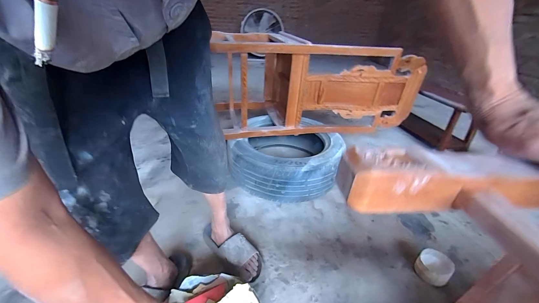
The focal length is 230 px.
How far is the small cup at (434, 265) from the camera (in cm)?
75.6
